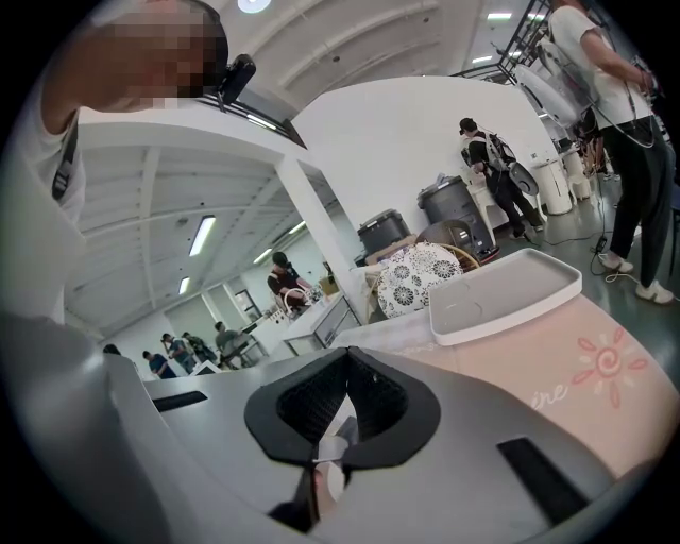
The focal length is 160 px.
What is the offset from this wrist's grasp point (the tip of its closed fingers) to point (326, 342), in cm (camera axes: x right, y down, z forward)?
(-15.9, 54.6, 118.6)

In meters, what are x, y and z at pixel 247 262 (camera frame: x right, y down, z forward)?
(-3.341, -0.308, 4.905)

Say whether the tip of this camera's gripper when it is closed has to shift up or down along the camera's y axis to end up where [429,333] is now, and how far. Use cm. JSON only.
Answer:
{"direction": "down", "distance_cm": 7.7}

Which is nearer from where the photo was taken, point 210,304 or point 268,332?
point 268,332

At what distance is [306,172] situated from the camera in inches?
90.13

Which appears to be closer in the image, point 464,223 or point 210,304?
point 464,223

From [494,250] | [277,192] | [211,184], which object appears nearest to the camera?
[494,250]

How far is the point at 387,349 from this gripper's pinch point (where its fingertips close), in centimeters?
28.1

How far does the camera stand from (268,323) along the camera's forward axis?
3516 millimetres

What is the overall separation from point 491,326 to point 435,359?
111 mm

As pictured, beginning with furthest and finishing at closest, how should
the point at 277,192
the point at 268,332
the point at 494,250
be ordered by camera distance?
the point at 268,332, the point at 277,192, the point at 494,250

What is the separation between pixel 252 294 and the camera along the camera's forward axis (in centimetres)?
471.3

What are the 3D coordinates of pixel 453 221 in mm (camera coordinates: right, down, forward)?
(1017, -482, 1330)

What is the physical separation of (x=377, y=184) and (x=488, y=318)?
2480 mm

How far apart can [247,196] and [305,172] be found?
3.541 feet

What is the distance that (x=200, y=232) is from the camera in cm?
183.5

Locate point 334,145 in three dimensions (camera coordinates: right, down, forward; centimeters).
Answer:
(-20.0, -209.9, 224.3)

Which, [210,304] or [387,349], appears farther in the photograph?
[210,304]

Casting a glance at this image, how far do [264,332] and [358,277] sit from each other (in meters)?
3.321

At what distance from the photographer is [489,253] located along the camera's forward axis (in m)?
1.393

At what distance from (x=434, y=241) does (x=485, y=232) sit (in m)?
0.640

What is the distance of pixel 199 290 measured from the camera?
3.779 metres

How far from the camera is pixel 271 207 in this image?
301.1 cm

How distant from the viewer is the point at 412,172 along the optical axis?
2011 millimetres

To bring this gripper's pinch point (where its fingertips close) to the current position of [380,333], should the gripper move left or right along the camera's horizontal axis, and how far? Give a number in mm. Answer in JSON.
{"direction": "right", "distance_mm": 100}

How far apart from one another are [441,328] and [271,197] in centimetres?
302.3

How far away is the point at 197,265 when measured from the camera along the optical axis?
10.268ft
